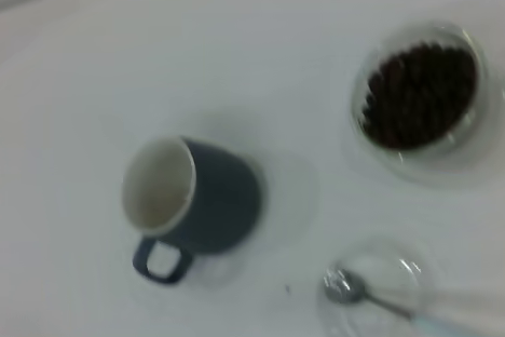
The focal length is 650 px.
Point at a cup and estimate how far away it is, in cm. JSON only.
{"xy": [190, 193], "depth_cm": 47.5}
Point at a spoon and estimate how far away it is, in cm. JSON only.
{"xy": [343, 285], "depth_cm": 49.3}
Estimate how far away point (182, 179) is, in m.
0.518
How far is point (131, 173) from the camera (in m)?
0.521
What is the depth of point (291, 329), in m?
0.514
